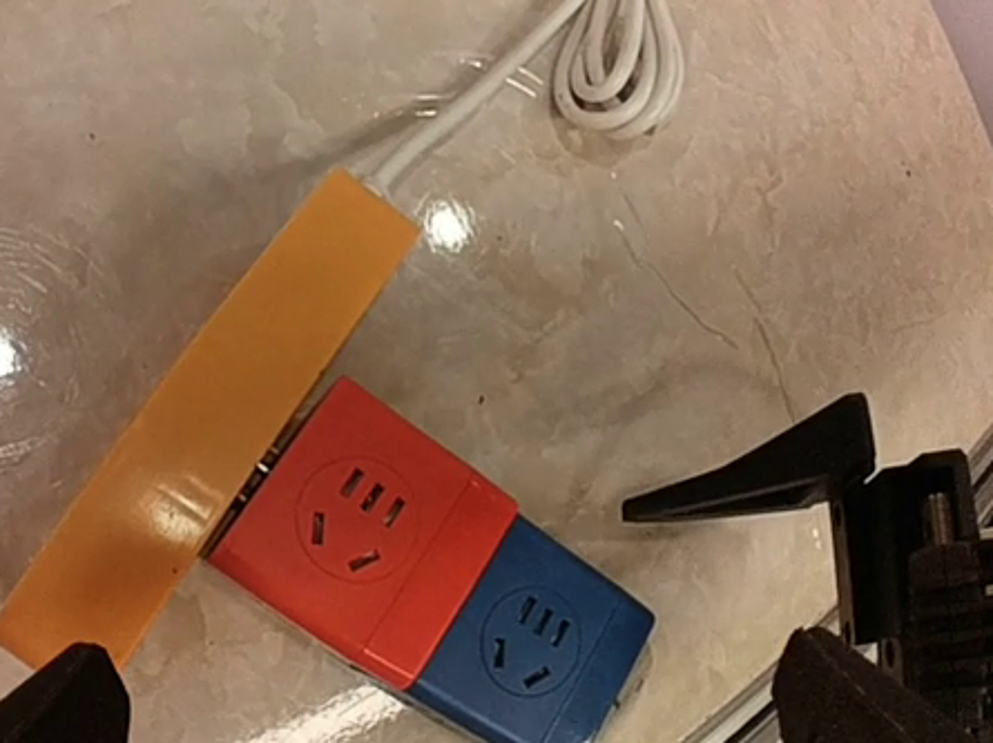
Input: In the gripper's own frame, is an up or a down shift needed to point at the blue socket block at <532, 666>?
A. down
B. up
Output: A
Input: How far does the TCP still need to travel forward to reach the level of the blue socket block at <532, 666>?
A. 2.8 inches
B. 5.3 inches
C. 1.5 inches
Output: A
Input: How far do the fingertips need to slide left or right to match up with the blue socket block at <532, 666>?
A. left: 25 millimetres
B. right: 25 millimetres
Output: B
